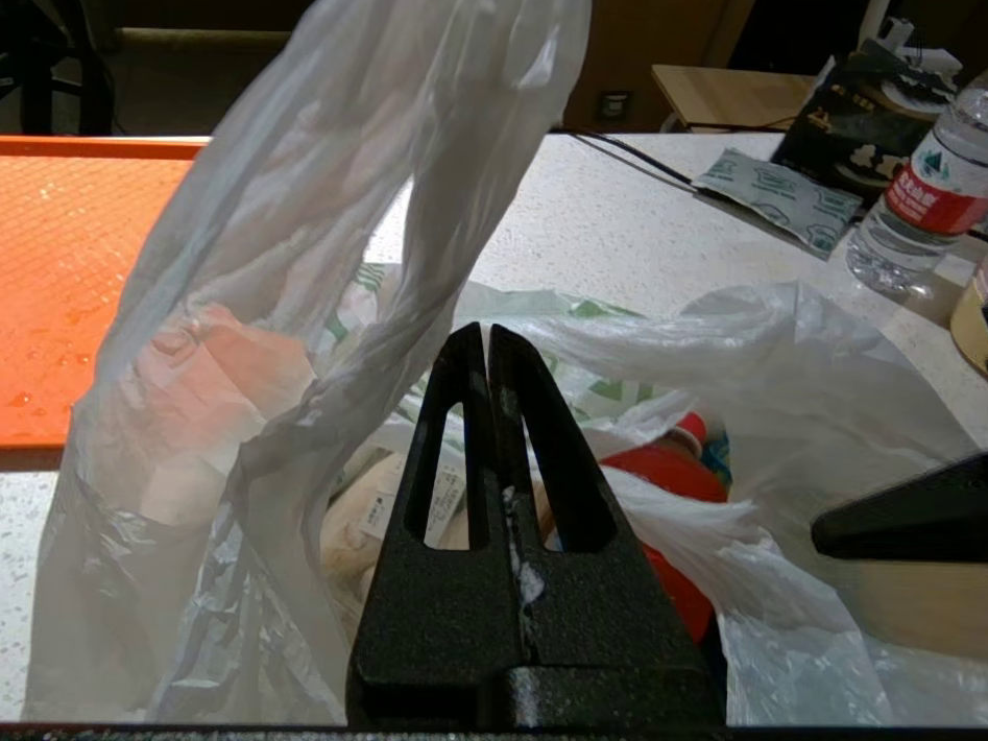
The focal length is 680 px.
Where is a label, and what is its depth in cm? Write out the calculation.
Position in the image: (942, 194)
Edges: (911, 160), (986, 213)
Size in pixels = √((986 − 911)² + (213 − 160)²) = 92 px
Physical size ≈ 6.6 cm
Depth = focal length × physical size / size in pixels = 680 × 6.6 / 92 = 48.8 cm
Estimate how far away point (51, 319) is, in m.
0.449
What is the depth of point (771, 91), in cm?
128.9
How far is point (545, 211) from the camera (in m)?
0.586
